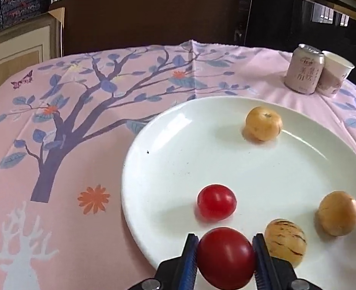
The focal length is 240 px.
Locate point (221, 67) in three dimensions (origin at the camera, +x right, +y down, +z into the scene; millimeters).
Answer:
(82, -157, 453)

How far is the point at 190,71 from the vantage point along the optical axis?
43.0cm

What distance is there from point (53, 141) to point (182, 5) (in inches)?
38.09

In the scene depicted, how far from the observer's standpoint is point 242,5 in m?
0.992

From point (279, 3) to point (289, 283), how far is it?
1203 millimetres

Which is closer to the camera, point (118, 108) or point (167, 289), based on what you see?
point (167, 289)

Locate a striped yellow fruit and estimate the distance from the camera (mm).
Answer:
(285, 242), 130 mm

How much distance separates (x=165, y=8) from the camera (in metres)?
0.974

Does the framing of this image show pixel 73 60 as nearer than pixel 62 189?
No

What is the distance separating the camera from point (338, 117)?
0.349 m

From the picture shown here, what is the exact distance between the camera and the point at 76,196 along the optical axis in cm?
21.0

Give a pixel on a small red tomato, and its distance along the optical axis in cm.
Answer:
(217, 202), 17.3 cm

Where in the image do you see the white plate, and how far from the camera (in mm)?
(167,146), 244 mm

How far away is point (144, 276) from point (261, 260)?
10.5 cm

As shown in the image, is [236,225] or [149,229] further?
[236,225]

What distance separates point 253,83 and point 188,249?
0.378m

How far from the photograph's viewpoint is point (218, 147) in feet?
0.842

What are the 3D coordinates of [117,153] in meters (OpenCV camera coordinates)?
(-0.067, 0.007, 0.255)

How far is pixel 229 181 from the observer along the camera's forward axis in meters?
0.222

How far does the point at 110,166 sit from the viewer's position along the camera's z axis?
0.240 meters
